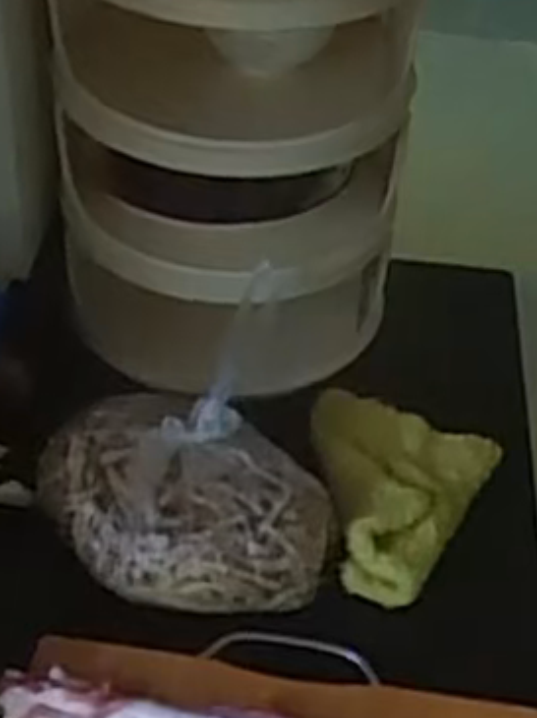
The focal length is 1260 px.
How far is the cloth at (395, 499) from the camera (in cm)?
84.5
